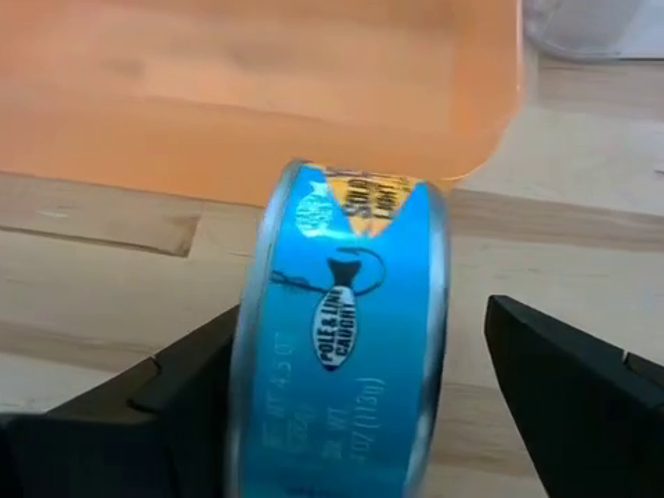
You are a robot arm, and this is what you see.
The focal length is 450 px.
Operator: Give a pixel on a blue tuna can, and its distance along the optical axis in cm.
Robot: (x=345, y=332), 7.6 centimetres
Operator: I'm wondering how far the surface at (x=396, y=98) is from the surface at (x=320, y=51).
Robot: The direct distance between the surface at (x=320, y=51) and the surface at (x=396, y=98) works out to 4.2 centimetres.
